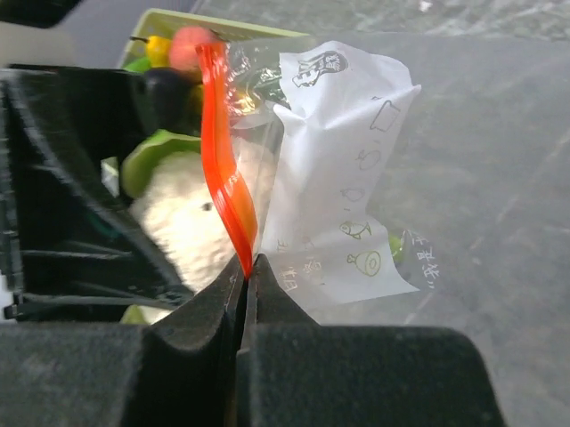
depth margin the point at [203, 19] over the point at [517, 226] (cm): 11.6
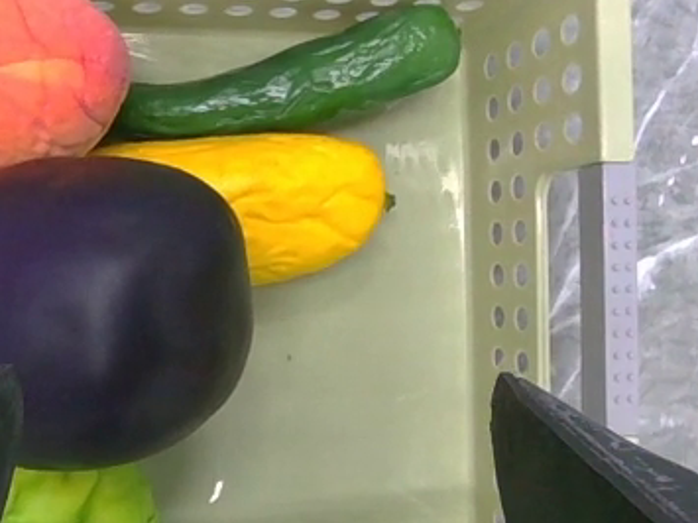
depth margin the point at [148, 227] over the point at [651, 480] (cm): 8.8
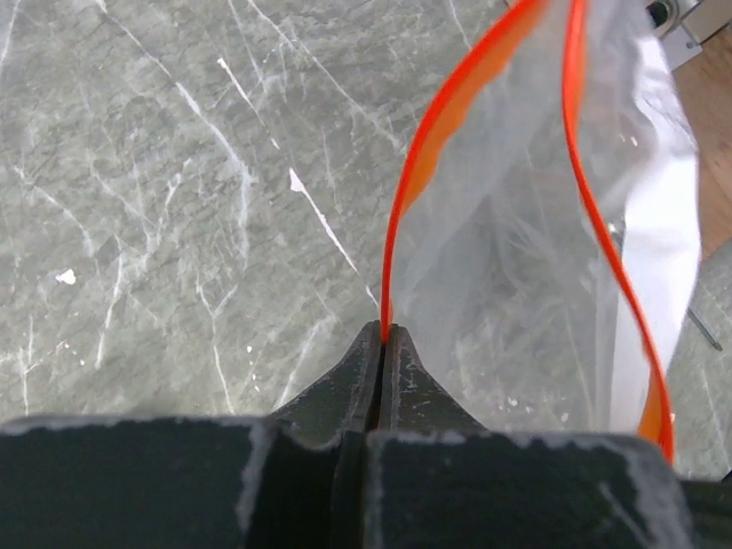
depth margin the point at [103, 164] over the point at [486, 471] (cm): 35.7
